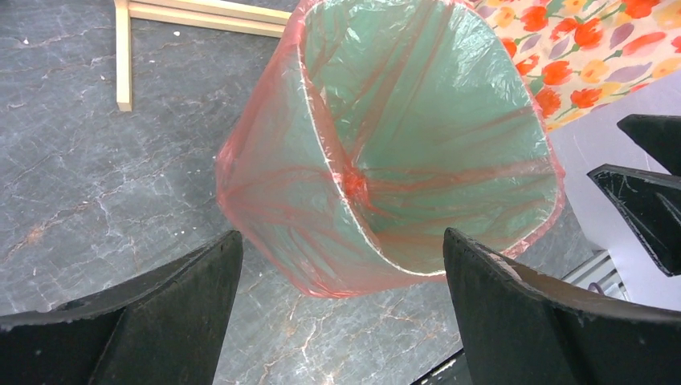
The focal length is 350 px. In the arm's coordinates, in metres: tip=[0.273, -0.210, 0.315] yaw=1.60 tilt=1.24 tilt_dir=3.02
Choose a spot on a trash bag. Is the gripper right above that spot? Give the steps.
Trash bag: pixel (386, 148)
Spot straight below the gripper: (243, 284)
Gap right in the image: about 0.143 m
Gap up in the image: about 0.157 m
Image right, in the arm's axes = (cos(yaw), sin(yaw)) = (cos(1.60), sin(1.60)) = (-0.029, 1.000)
Image up, in the arm's axes = (-sin(yaw), cos(yaw)) = (-1.000, -0.029)
Move = gap right * image right + gap up * image up = 0.143 * (-0.029, 1.000) + 0.157 * (-1.000, -0.029) = (-0.161, 0.138) m
Target = tip + move = (0.273, -0.210) + (-0.161, 0.138) = (0.112, -0.072) m
Distance to move = sqrt((-0.161)^2 + 0.138^2) = 0.212 m
Lined up (within 0.02 m)? 0.212 >= 0.02, so no
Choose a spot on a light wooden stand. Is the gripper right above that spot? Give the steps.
Light wooden stand: pixel (249, 24)
Spot straight below the gripper: (243, 284)
Gap right in the image: about -0.028 m
Gap up in the image: about 0.350 m
Image right, in the arm's axes = (cos(yaw), sin(yaw)) = (cos(1.60), sin(1.60)) = (-0.029, 1.000)
Image up, in the arm's axes = (-sin(yaw), cos(yaw)) = (-1.000, -0.029)
Move = gap right * image right + gap up * image up = -0.028 * (-0.029, 1.000) + 0.350 * (-1.000, -0.029) = (-0.349, -0.038) m
Target = tip + move = (0.273, -0.210) + (-0.349, -0.038) = (-0.076, -0.248) m
Distance to move = sqrt((-0.349)^2 + (-0.038)^2) = 0.351 m
Lined up (within 0.02 m)? 0.351 >= 0.02, so no
